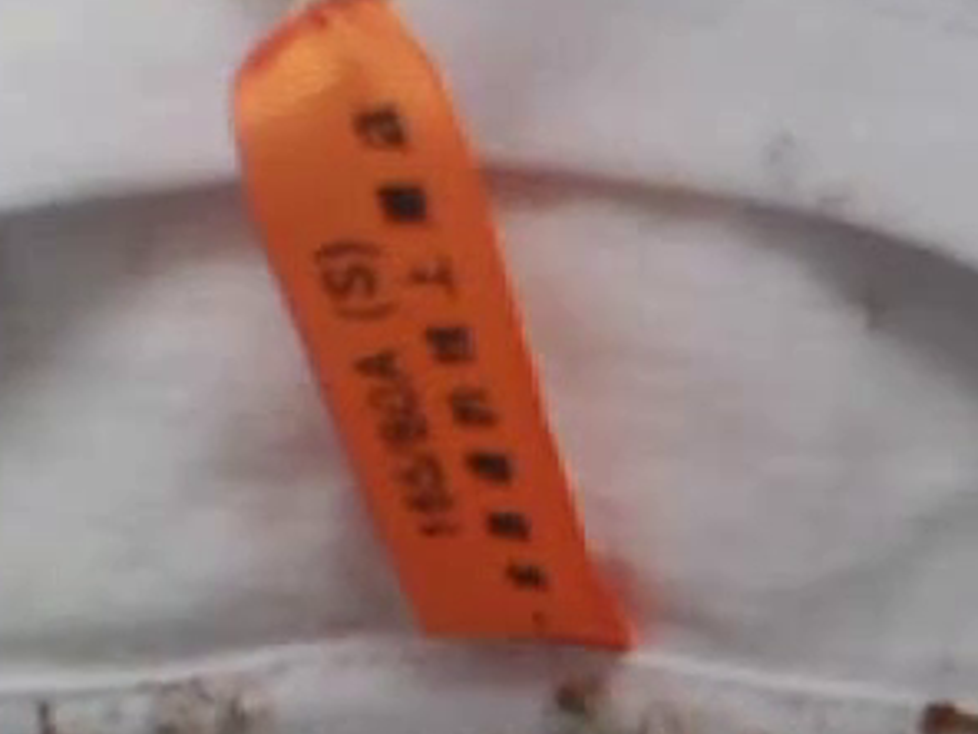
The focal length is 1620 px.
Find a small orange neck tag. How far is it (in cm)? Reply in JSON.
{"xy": [368, 193], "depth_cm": 10.2}
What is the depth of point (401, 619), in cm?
12.2
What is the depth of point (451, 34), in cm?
10.8
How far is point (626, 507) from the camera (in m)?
0.12
